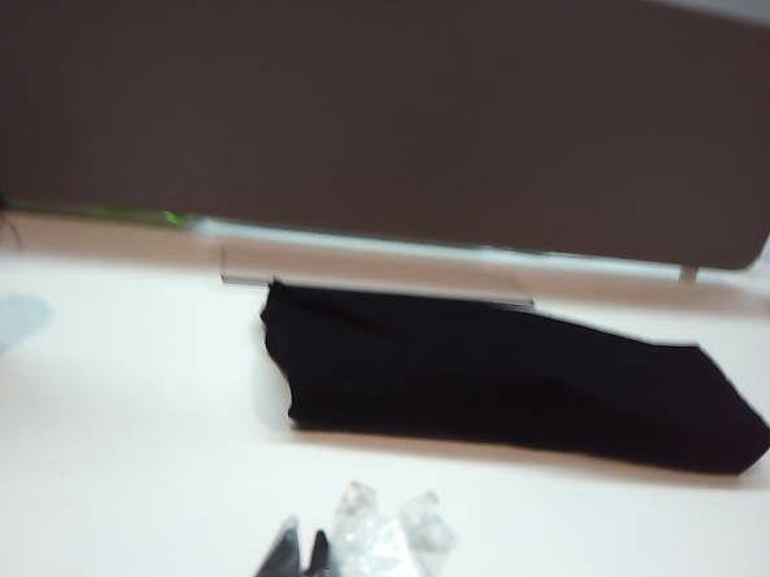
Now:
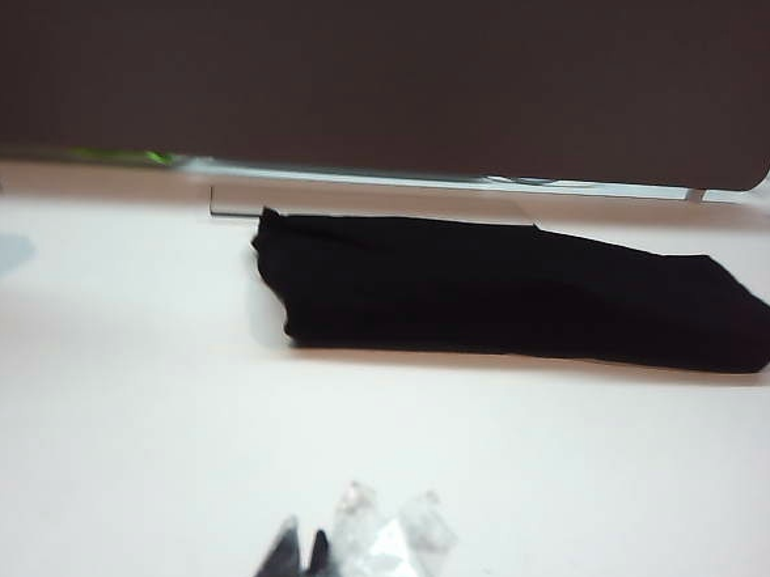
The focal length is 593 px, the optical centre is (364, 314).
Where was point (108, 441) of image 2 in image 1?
[114, 528]
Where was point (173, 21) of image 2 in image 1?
[197, 94]
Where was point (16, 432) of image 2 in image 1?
[28, 515]
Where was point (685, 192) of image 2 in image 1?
[678, 270]
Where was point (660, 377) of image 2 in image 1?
[647, 476]
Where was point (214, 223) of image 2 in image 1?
[224, 289]
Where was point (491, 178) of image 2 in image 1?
[493, 249]
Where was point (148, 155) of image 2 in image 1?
[164, 213]
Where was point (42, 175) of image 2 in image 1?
[61, 232]
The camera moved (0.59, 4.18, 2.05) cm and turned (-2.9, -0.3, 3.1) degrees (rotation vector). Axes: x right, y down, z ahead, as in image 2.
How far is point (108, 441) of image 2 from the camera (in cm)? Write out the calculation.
Match in image 1: (114, 528)
Lens distortion: small
Without the rotation = (114, 528) rotated by (2.9, 0.3, -3.1) degrees = (133, 507)
Disparity in y = 507 - 441 = 66 px
Pixels from centre = 507 - 314 = 193 px
Depth = (focal length × move down - pixels from centre × move ahead) / disparity = (593 × 4.18 - 193 × 2.05) / 66 = (2478.74 - 395.65) / 66 = 2083.09 / 66 = 31.6 cm
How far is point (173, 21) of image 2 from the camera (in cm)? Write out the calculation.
Match in image 1: (197, 94)
Lens distortion: small
Without the rotation = (197, 94) rotated by (2.9, 0.3, -3.1) degrees = (184, 69)
Disparity in y = 69 - 21 = 48 px
Pixels from centre = 69 - 314 = -245 px
Depth = (focal length × move down - pixels from centre × move ahead) / disparity = (593 × 4.18 - (-245) × 2.05) / 48 = (2478.74 - (-502.25)) / 48 = 2980.99 / 48 = 62.1 cm
